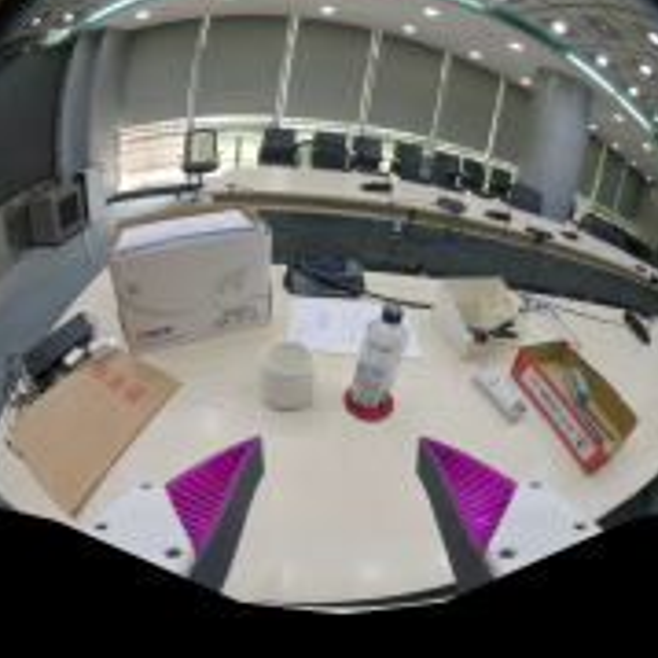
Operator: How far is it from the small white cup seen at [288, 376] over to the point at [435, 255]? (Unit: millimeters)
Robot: 1855 millimetres.
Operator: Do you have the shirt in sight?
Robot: No.
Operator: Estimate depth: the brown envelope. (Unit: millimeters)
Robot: 409 millimetres.
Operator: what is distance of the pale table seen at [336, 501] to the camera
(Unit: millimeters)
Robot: 404 millimetres.
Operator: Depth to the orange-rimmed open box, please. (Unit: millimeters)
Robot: 574 millimetres.
